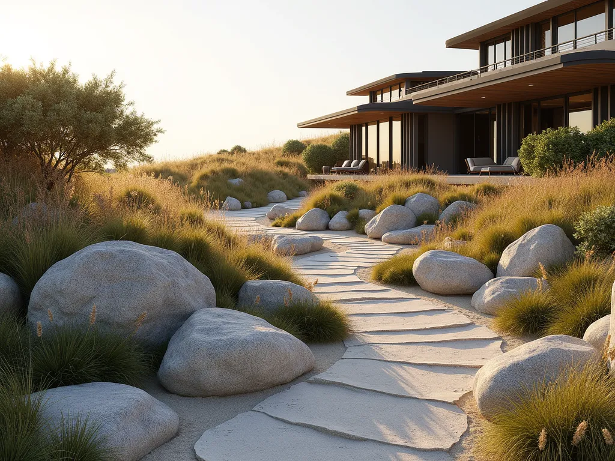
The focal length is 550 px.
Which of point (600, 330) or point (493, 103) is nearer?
point (600, 330)

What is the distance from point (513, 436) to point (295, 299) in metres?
2.95

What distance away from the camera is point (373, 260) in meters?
9.38

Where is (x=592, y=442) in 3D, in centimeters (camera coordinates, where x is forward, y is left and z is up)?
(286, -149, -111)

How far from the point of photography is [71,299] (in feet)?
14.3

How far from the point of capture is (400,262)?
8102 mm

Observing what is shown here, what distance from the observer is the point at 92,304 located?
436cm

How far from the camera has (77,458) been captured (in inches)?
109

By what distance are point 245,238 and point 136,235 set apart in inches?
81.5

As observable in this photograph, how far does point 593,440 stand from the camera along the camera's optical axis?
285 centimetres

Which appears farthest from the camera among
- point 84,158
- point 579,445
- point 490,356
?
point 84,158

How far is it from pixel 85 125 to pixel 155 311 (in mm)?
5824

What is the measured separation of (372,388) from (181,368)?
1429 mm

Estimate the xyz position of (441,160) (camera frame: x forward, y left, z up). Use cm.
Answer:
(2448, -600, 313)

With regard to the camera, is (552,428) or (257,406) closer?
(552,428)

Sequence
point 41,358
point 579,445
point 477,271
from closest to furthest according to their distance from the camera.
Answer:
point 579,445, point 41,358, point 477,271

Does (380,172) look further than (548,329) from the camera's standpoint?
Yes

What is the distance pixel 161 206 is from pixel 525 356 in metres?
6.47

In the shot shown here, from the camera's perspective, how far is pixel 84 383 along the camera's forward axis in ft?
11.9

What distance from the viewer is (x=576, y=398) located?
3.01 m

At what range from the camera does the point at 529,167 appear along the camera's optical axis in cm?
1420

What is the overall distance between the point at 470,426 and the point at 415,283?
432 centimetres

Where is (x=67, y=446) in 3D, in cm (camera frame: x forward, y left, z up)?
(278, 122, -110)
